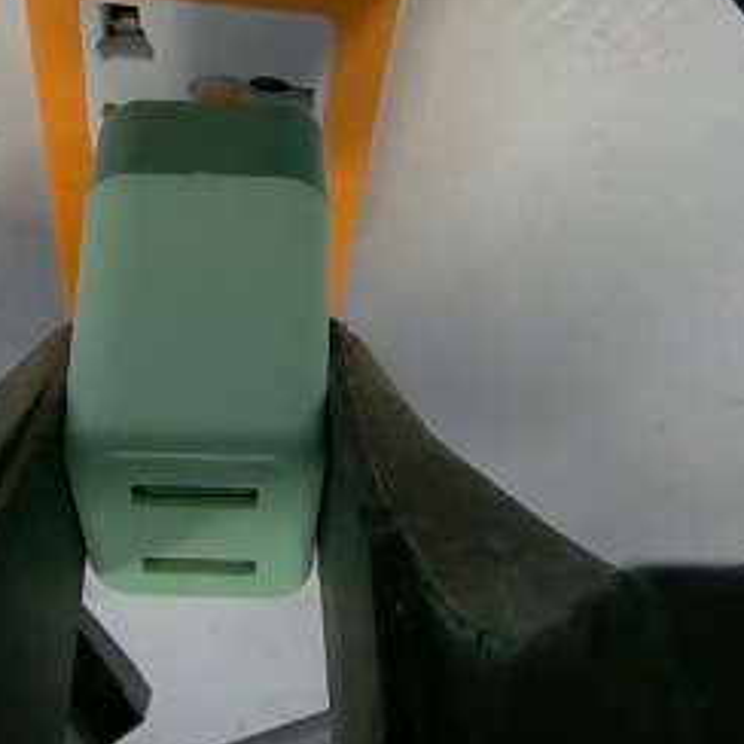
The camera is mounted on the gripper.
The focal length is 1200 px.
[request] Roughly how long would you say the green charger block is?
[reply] 2.2 inches
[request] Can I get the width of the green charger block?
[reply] 1.0 inches
